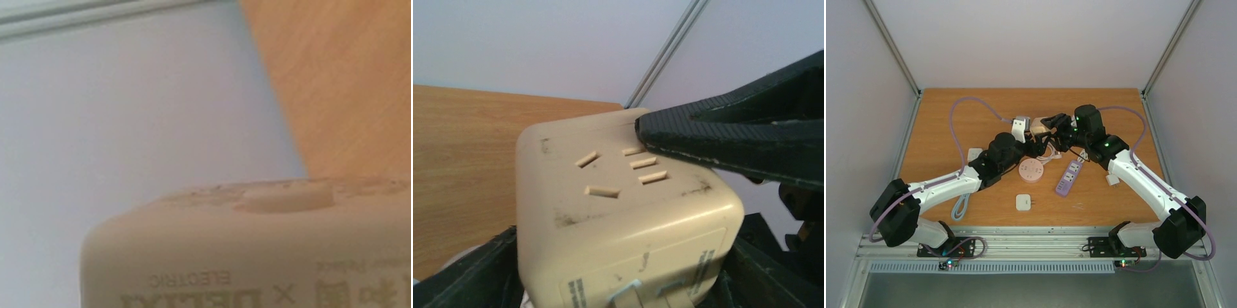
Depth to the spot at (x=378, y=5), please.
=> ~50.7cm
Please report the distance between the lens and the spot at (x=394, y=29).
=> ~49.3cm
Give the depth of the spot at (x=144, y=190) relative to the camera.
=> ~76.9cm
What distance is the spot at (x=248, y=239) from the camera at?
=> ~7.6cm
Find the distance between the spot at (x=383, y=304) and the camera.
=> ~7.2cm
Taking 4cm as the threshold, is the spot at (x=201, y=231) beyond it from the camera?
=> Yes
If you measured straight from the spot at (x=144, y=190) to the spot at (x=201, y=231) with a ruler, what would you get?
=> ~69.6cm
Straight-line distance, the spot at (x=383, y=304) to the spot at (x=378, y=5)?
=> ~47.4cm
